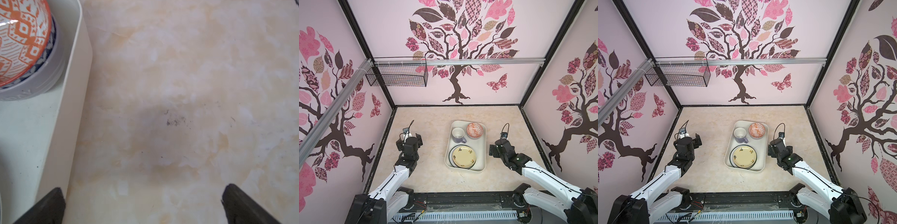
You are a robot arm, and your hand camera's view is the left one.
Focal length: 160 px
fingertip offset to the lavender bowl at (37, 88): left by 11.4 cm, up by 1.9 cm and forward by 10.5 cm
